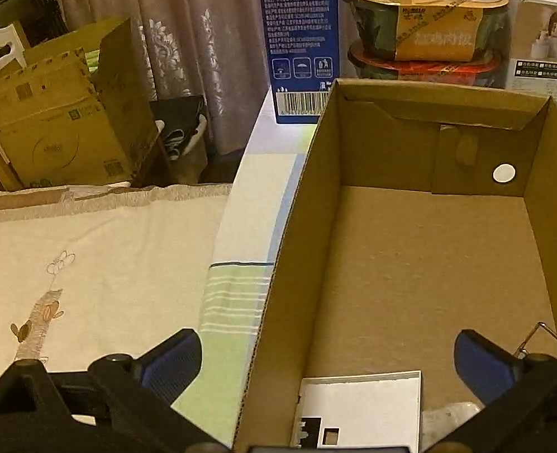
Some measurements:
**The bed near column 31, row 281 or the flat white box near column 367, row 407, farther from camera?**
bed

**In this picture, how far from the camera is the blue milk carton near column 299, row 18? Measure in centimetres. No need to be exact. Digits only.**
45

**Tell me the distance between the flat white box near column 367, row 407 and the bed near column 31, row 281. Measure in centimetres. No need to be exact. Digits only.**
83

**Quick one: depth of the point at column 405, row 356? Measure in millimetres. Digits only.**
301

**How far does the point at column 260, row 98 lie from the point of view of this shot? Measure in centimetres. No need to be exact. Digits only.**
165

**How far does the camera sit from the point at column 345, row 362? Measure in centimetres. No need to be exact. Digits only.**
31

